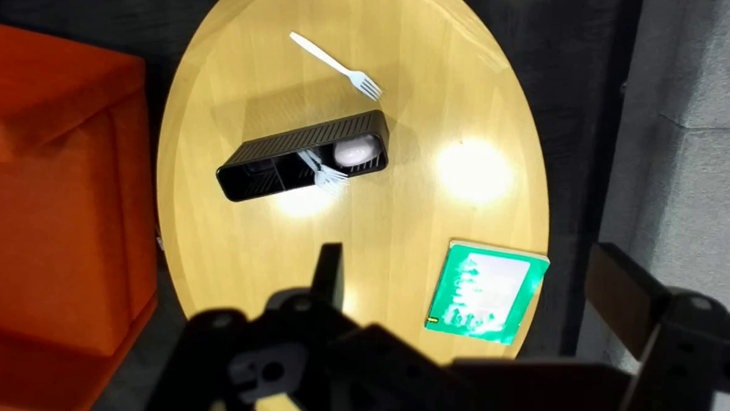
Is it the spot at 49,180 or the spot at 128,128 that's closer to the camera?
[1] the spot at 128,128
[2] the spot at 49,180
Answer: 2
The spot at 538,48 and the spot at 567,226: distance?
[1] 332 mm
[2] 188 mm
[3] 584 mm
[4] 107 mm
Answer: 3
Estimate the true distance between the spot at 160,162 and the spot at 17,372.
[1] 796 mm
[2] 1624 mm
Answer: 1
what is distance of the spot at 17,372 to the camera
[1] 1164 mm
[2] 627 mm
Answer: 1
Please determine how far apart the spot at 715,74 and the spot at 49,180 are.
[1] 1262 mm
[2] 2399 mm
Answer: 1
Taking the spot at 715,74 as the reference, how far behind it is the spot at 567,226 in depth?
[1] 157 mm
[2] 713 mm
[3] 334 mm
Answer: 2
What is the depth value of the spot at 160,162?
[1] 810 mm
[2] 2039 mm
[3] 1285 mm
Answer: 1
